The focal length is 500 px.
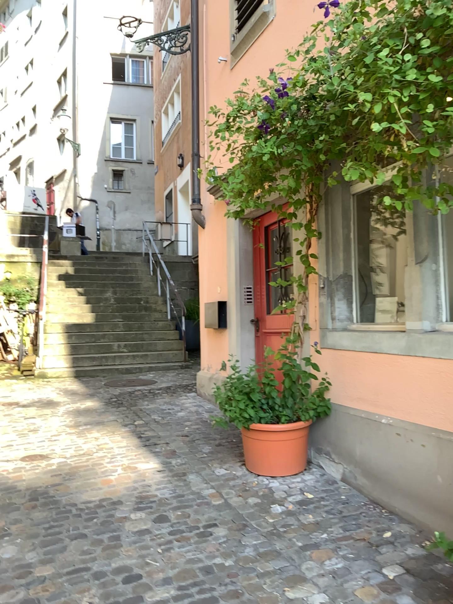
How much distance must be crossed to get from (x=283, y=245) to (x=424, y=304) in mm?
1944

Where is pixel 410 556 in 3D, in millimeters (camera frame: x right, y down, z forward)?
(848, 1188, 2330)

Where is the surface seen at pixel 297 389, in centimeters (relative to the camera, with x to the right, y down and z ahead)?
(48, 61, 347)

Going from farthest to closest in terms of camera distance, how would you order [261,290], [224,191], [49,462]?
[261,290]
[49,462]
[224,191]

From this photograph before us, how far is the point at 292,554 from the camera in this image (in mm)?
2379

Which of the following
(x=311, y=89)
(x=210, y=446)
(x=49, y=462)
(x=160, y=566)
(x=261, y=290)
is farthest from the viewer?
(x=261, y=290)

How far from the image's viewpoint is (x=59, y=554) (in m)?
2.41

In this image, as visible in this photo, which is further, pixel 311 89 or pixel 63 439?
pixel 63 439

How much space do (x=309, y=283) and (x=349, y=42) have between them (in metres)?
1.69

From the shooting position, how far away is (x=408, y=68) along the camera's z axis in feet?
6.68

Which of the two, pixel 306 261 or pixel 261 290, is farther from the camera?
pixel 261 290

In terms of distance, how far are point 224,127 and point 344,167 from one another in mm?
1210

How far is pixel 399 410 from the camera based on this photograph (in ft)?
9.25

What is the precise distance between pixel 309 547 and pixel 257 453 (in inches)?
37.6

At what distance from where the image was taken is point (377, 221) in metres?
3.70

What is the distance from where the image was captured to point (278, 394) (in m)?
3.52

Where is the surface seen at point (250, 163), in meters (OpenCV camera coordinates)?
(0.15, -0.93, 3.39)

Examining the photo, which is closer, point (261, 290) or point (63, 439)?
point (63, 439)

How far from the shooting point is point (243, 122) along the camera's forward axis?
333 cm

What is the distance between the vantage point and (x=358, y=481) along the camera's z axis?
3.06m

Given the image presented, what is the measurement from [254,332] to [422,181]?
2754 mm

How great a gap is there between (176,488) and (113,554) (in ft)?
2.57

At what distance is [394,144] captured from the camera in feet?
7.55
